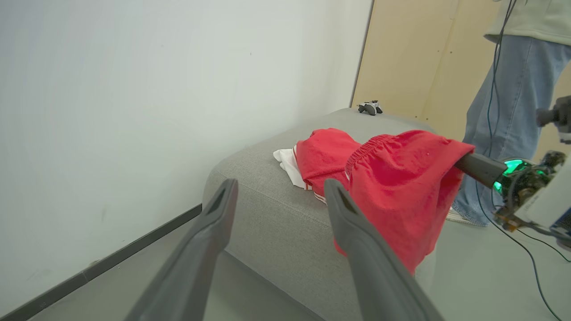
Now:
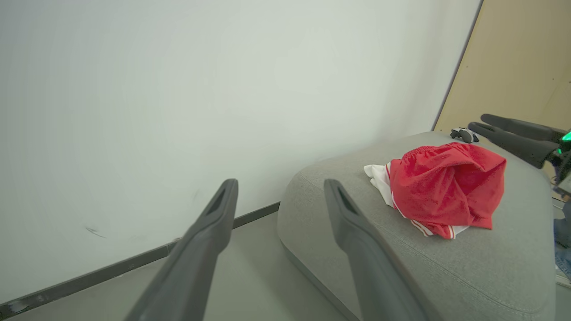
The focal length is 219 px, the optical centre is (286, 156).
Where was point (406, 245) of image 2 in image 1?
[310, 219]
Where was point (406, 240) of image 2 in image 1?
[310, 214]
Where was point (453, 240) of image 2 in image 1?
hidden
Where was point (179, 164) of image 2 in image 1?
[72, 182]
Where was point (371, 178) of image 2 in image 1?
[280, 162]
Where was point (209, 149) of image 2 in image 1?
[109, 159]
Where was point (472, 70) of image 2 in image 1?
[376, 47]
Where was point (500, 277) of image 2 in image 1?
hidden
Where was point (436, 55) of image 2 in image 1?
[344, 35]
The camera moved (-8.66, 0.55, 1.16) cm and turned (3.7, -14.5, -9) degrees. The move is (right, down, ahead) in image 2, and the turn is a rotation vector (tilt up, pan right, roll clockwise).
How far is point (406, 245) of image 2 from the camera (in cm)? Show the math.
In image 1: (310, 219)
Lens distortion: small
Corrected for the turn = (310, 219) rotated by (-3.7, 14.5, 9) degrees = (357, 247)
Shift in x = 357 - 406 = -49 px
Pixels from centre = 357 - 286 = 71 px
Depth = (focal length × move right - pixels from centre × move ahead) / shift = (219 × (-8.66) - 71 × 1.16) / (-49) = (-1896.54 - 82.36) / (-49) = -1978.9 / (-49) = 40.4 cm
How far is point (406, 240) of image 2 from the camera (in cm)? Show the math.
In image 1: (310, 214)
Lens distortion: small
Corrected for the turn = (310, 214) rotated by (-3.7, 14.5, 9) degrees = (358, 241)
Shift in x = 358 - 406 = -48 px
Pixels from centre = 358 - 286 = 72 px
Depth = (focal length × move right - pixels from centre × move ahead) / shift = (219 × (-8.66) - 72 × 1.16) / (-48) = (-1896.54 - 83.52) / (-48) = -1980.06 / (-48) = 41.3 cm
